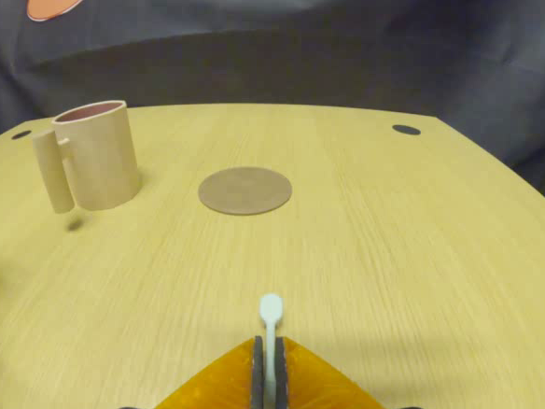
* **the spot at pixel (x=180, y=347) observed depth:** 138 mm.
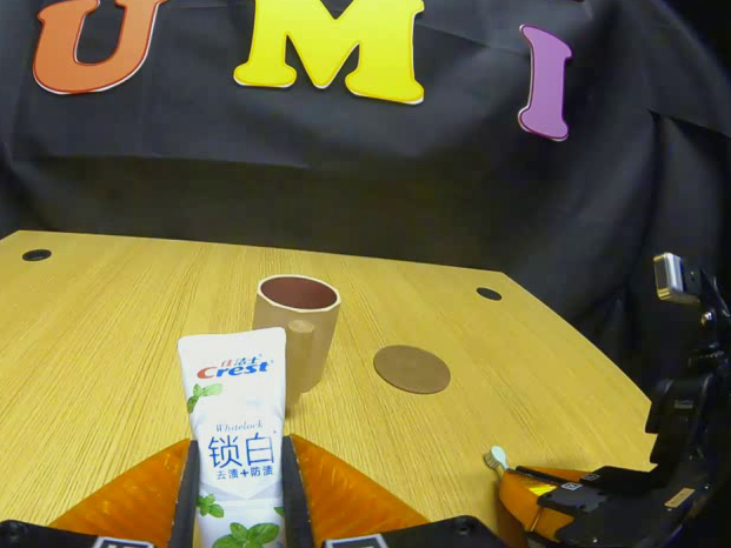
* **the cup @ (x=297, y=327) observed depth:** 258 mm.
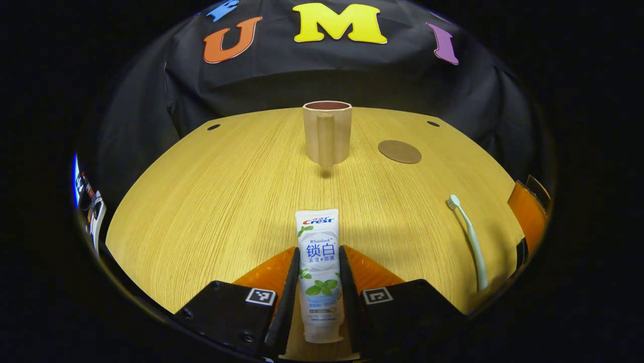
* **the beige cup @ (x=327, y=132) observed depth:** 181 mm.
